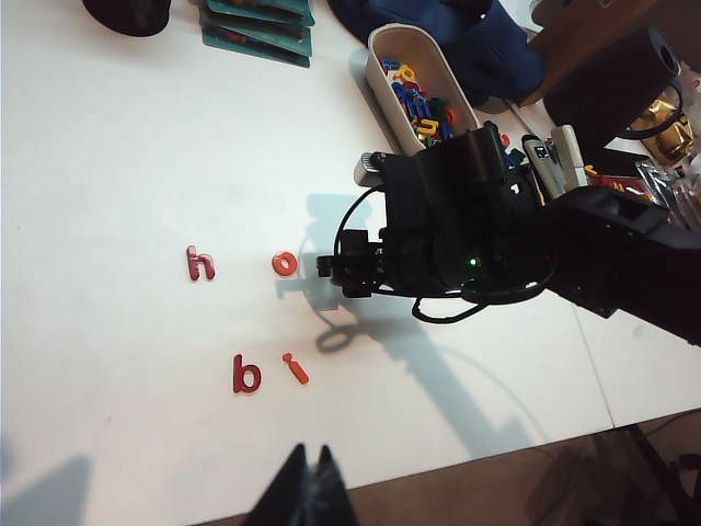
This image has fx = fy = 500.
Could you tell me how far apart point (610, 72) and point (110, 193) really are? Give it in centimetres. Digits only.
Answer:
74.1
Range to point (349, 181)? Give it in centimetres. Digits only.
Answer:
58.1
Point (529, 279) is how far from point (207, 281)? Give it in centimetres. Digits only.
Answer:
28.2
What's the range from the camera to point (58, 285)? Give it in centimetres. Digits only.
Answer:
39.1
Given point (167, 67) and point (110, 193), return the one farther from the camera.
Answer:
point (167, 67)
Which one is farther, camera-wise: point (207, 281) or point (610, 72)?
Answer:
point (610, 72)
